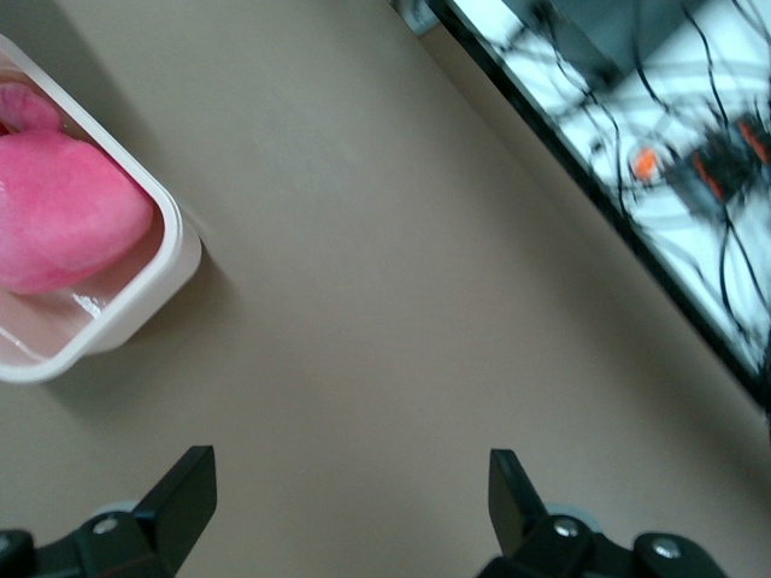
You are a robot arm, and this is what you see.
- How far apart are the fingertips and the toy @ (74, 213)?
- Close to 0.444 metres.
